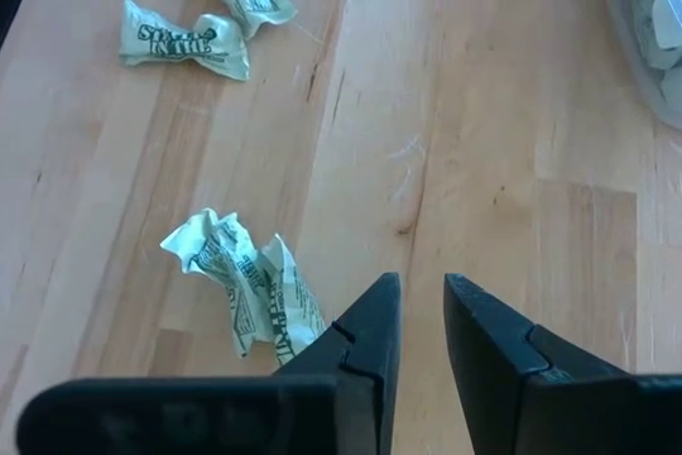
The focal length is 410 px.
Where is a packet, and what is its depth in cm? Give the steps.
Position in the image: (157, 42)
Edge pixels: (121, 31), (245, 48)
Size in pixels = √((245 - 121)² + (48 - 31)²) = 125 px
Real size ≈ 4.9 cm
Depth = focal length · real size / size in pixels = 410 · 4.9 / 125 = 16.1 cm
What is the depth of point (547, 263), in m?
0.160
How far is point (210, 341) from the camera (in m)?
0.149
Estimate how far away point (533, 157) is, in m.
0.171
